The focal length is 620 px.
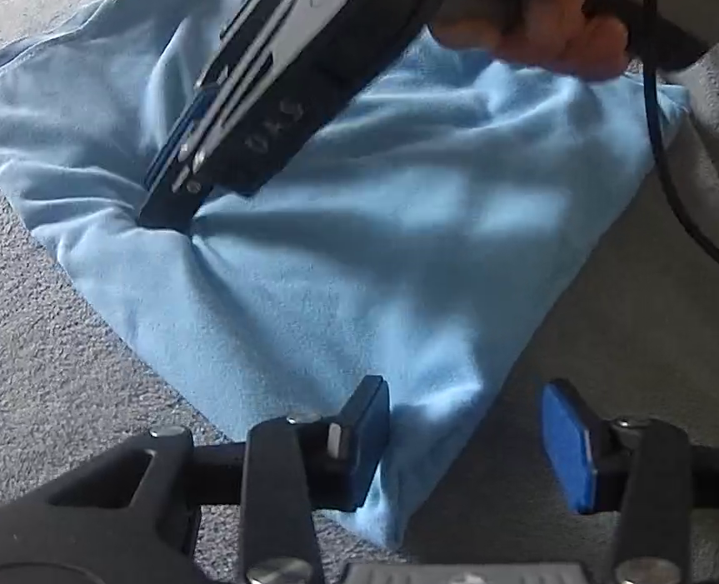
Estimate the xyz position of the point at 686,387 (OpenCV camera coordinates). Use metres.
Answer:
(0.093, 0.030, 0.161)

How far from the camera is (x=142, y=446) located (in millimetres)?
92

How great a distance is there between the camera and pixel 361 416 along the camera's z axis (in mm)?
113

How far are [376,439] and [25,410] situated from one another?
10.1cm

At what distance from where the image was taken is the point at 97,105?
0.219 meters

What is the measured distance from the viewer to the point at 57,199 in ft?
0.607

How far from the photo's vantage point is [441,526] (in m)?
0.138

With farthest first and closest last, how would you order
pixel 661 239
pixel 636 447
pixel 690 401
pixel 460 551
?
pixel 661 239 → pixel 690 401 → pixel 460 551 → pixel 636 447

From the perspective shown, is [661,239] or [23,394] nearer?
[23,394]

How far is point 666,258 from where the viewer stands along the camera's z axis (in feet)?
0.624

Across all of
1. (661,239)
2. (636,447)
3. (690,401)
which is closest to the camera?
(636,447)

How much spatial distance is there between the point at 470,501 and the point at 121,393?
0.309 feet

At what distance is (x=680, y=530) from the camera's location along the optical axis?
6.3cm

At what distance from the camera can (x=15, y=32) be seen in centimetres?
28.6

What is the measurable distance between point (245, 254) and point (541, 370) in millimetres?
89

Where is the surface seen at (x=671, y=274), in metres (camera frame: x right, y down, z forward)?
(0.102, -0.004, 0.186)

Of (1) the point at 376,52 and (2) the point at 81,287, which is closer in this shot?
(1) the point at 376,52

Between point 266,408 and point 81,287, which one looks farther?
point 81,287

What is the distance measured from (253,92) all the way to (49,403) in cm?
10.0

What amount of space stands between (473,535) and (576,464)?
0.165 ft

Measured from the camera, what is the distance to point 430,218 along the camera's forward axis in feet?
0.575

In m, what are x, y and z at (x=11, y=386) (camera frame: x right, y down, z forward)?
(-0.101, 0.029, 0.157)

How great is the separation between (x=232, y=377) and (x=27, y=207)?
10.2 cm
